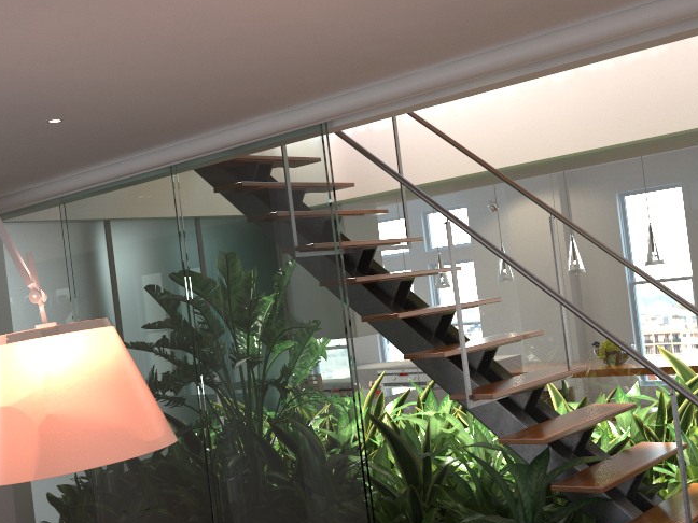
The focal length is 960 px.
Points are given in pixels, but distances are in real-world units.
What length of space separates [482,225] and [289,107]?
2.78m

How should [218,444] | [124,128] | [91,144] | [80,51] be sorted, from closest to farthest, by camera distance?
[80,51] → [124,128] → [91,144] → [218,444]

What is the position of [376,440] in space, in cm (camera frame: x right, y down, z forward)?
(16, 105, 556)

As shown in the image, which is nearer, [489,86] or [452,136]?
[489,86]

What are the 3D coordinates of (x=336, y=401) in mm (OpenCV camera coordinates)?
(-48, 547, 3712)

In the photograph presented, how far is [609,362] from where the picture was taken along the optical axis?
562cm

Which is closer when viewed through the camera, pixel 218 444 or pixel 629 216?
pixel 218 444

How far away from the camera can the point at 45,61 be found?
261 centimetres

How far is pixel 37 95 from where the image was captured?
297 cm

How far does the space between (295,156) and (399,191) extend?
2.83 metres

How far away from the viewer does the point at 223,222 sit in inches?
161

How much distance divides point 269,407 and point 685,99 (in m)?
2.82

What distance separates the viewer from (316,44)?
276 cm

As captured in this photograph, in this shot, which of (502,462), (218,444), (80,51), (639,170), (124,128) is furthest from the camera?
(639,170)

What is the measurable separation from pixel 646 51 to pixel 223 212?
2618 millimetres

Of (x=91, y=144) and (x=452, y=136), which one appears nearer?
(x=91, y=144)

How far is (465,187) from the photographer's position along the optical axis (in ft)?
20.4

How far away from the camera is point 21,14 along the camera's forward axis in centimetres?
220

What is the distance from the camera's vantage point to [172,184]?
14.1ft

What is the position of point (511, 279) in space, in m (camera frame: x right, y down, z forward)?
(1.03, 0.11, 6.03)

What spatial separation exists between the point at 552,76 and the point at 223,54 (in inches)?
129

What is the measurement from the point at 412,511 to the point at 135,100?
206 centimetres

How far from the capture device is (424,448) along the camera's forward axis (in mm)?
4425
